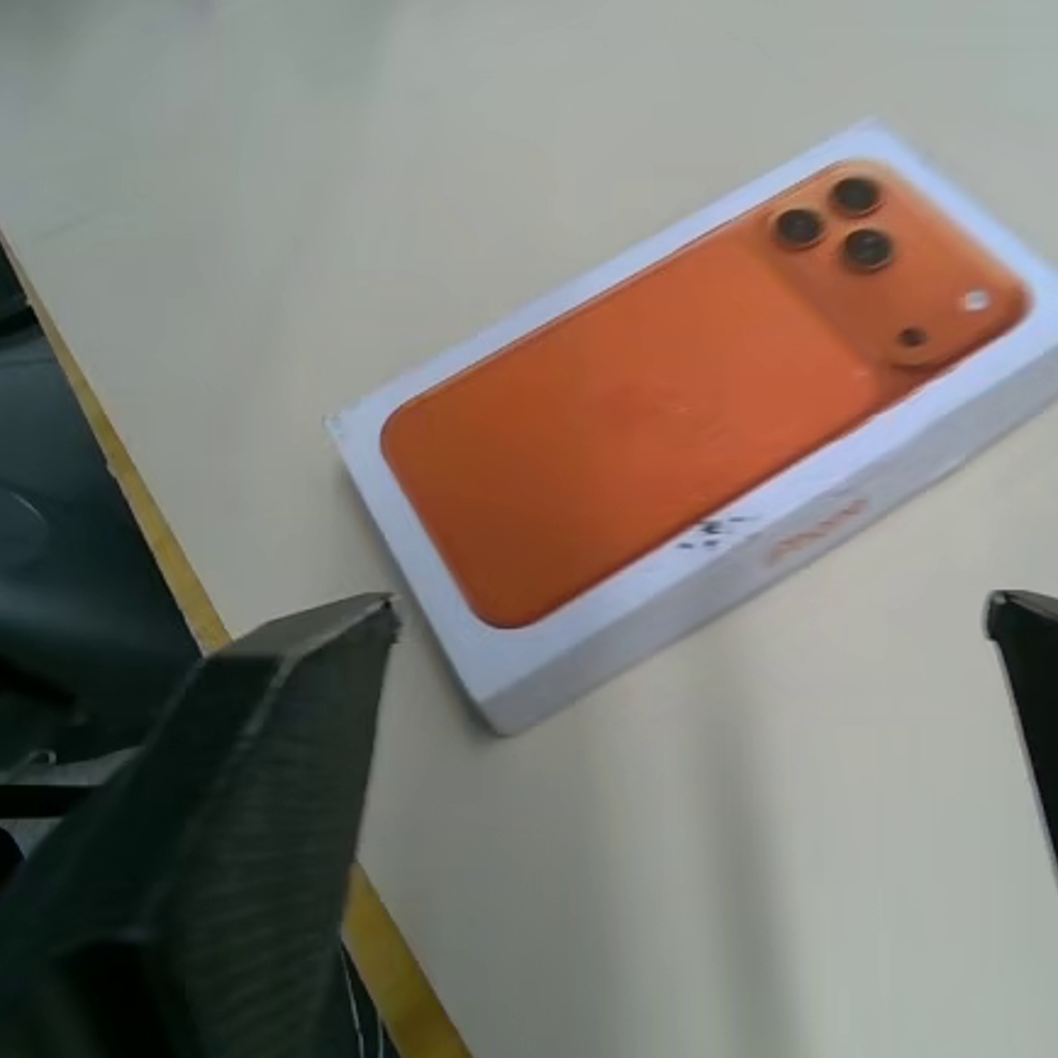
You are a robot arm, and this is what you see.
[request] Let me know the depth of the smooth copper-orange phone at column 639, row 410. (in cm)
[reply] roughly 21.8 cm
[request] What's your best estimate of how long the smooth copper-orange phone at column 639, row 410 is in cm?
[reply] roughly 14.5 cm
[request] From the image, estimate how long the white box at column 520, row 676 really is. (in cm)
[reply] roughly 16.2 cm
